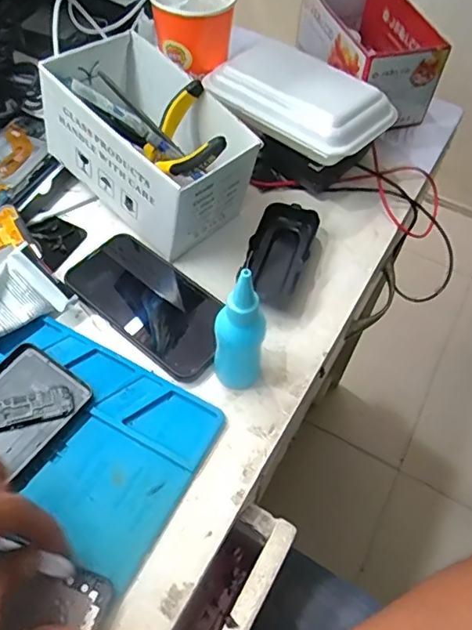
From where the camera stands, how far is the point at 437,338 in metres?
1.34

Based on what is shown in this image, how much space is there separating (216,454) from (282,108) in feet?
1.02

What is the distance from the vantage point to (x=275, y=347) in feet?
1.43

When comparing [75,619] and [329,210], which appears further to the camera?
[329,210]

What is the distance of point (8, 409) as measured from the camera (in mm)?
385

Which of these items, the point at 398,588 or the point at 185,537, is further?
the point at 398,588

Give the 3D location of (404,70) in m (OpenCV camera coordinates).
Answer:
(0.174, -0.251, 0.539)

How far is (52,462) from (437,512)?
936mm

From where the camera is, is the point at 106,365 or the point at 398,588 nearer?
the point at 106,365

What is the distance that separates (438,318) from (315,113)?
100.7 centimetres

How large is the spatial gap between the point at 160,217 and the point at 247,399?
0.17 m

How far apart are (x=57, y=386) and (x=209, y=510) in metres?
0.14

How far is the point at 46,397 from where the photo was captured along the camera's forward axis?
391mm

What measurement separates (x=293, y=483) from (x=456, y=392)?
0.48 m

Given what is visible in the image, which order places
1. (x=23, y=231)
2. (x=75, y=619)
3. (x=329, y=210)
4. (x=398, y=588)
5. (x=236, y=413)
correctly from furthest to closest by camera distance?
(x=398, y=588) > (x=329, y=210) > (x=23, y=231) > (x=236, y=413) > (x=75, y=619)

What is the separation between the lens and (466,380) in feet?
4.29

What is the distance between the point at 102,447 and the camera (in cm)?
38.0

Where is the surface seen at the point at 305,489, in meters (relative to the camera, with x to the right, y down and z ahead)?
(0.149, 0.372, 1.141)

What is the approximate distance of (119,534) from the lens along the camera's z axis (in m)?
0.35

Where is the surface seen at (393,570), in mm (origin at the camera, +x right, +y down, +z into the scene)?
(314, 508, 1069)

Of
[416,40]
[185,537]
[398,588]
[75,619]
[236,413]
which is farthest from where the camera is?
[398,588]

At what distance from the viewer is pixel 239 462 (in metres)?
0.38

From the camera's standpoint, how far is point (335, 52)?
0.57m
